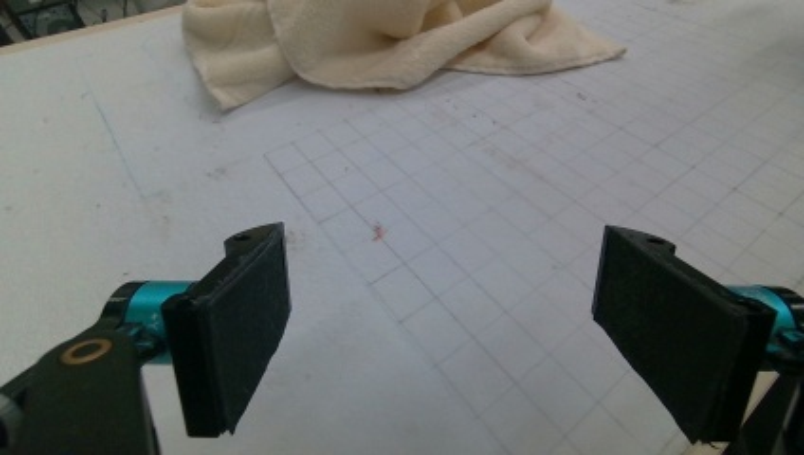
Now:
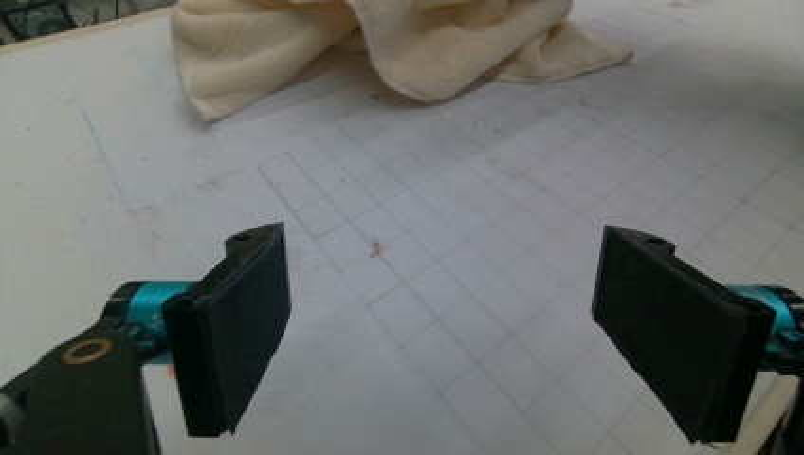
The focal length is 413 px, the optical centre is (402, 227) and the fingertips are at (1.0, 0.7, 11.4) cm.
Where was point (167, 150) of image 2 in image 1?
[178, 140]
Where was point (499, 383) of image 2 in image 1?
[495, 357]
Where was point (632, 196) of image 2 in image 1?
[626, 184]
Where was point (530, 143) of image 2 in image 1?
[528, 134]
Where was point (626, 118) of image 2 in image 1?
[622, 110]
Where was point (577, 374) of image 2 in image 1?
[571, 348]
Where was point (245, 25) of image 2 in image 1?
[255, 13]
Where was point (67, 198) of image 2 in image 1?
[82, 184]
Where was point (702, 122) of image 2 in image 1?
[697, 114]
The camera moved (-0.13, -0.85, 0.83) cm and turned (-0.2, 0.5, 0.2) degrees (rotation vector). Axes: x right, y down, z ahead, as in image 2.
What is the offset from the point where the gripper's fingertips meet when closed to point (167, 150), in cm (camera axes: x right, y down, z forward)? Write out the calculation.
Match in image 1: (178, 140)
Lens distortion: small
Without the rotation = (178, 140) rotated by (0.2, -0.5, -0.2) degrees = (173, 139)
Parallax in y = 139 - 150 = -11 px
Pixels from centre = 139 - 227 = -88 px
Depth = (focal length * move down - pixels from centre * move ahead) / parallax = (413 * (-0.85) - (-88) * 0.83) / (-11) = (-351.05 - (-73.04)) / (-11) = -278.01 / (-11) = 25.3 cm
Right of the camera = (x - centre x) * depth / focal length = (167 - 402) * 25.3 / 413 = -14.4 cm
Down from the camera = (y - centre y) * depth / focal length = (150 - 227) * 25.3 / 413 = -4.7 cm
Offset = (right, down, depth) - fingertips = (-14.4, -4.7, 25.3) - (1.0, 0.7, 11.4) = (-15.4, -5.4, 13.9) cm
Would the fingertips close on that exact spot? no
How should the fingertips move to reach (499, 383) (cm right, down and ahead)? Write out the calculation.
Match in image 1: (495, 357)
Lens distortion: small
Without the rotation = (495, 357) rotated by (0.2, -0.5, -0.2) degrees = (492, 355)
Parallax in y = 355 - 383 = -28 px
Pixels from centre = 355 - 227 = 128 px
Depth = (focal length * move down - pixels from centre * move ahead) / parallax = (413 * (-0.85) - 128 * 0.83) / (-28) = (-351.05 - 106.24) / (-28) = -457.29 / (-28) = 16.3 cm
Right of the camera = (x - centre x) * depth / focal length = (499 - 402) * 16.3 / 413 = 3.8 cm
Down from the camera = (y - centre y) * depth / focal length = (383 - 227) * 16.3 / 413 = 6.2 cm
Offset = (right, down, depth) - fingertips = (3.8, 6.2, 16.3) - (1.0, 0.7, 11.4) = (2.8, 5.5, 4.9) cm
Would the fingertips close on that exact spot? no
